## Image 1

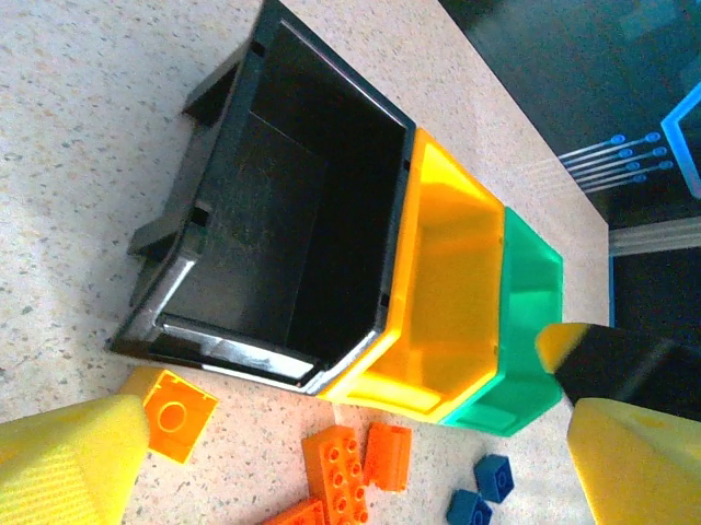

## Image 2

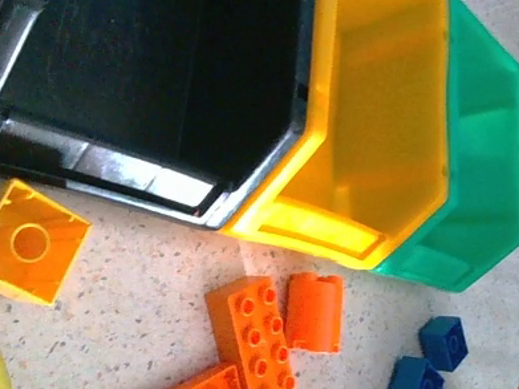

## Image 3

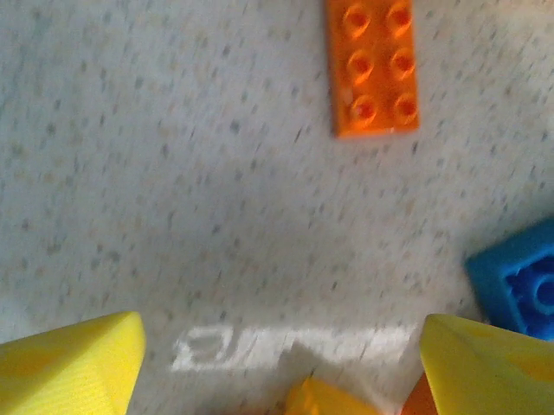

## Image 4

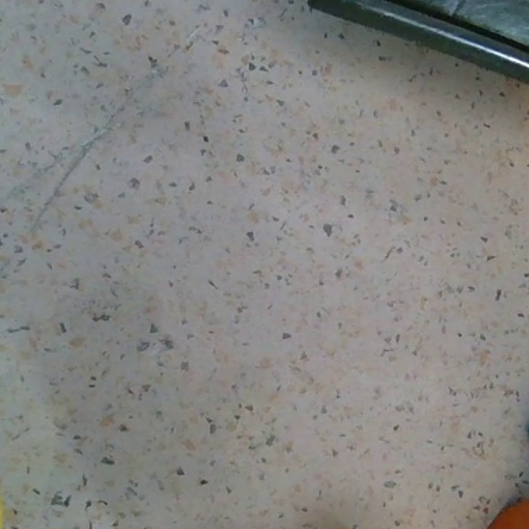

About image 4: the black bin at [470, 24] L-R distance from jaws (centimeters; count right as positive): +6.3
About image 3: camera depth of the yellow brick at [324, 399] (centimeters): 12.6
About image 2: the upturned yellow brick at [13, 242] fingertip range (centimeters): 11.4
